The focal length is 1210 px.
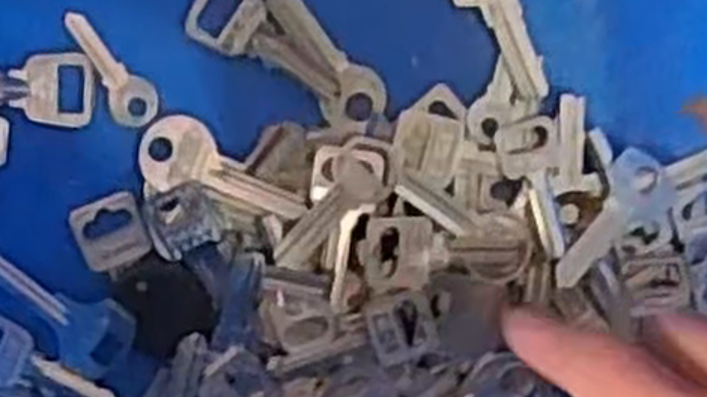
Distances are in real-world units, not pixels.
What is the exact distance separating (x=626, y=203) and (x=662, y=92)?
36mm

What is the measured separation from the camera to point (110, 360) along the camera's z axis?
365 millimetres

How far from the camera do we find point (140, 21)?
1.155 ft

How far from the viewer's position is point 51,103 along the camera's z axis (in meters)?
0.35

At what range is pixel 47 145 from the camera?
1.163ft

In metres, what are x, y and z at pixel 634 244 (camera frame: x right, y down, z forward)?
(0.086, 0.014, 0.382)

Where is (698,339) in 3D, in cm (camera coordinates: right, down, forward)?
(8.0, 3.3, 29.0)

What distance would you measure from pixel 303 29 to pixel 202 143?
1.77 inches

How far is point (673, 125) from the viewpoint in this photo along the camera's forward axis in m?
0.38

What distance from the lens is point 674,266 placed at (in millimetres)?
379

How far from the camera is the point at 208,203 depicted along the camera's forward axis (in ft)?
1.16

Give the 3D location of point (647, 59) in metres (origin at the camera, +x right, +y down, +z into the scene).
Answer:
(0.088, -0.042, 0.376)

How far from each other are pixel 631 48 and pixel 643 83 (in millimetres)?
11

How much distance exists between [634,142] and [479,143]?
48 millimetres

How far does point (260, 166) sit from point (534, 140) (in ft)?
0.27

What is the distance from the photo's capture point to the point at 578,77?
372 mm

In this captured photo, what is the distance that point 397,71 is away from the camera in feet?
1.20

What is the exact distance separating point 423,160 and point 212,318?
79 mm
